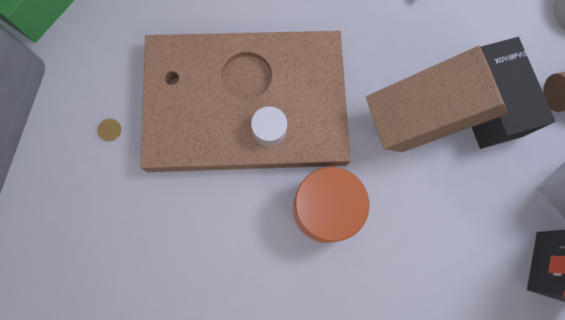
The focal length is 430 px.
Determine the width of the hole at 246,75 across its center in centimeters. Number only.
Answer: 4.0
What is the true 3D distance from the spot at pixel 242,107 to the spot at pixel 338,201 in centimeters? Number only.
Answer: 10.3
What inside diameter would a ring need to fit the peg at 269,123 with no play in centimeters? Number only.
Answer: 2.6
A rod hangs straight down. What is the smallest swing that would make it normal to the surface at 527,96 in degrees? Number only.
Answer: 0
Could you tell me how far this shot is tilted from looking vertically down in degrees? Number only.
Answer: 12
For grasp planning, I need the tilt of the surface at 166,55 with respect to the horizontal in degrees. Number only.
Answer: 0
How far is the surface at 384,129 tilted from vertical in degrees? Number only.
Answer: 56
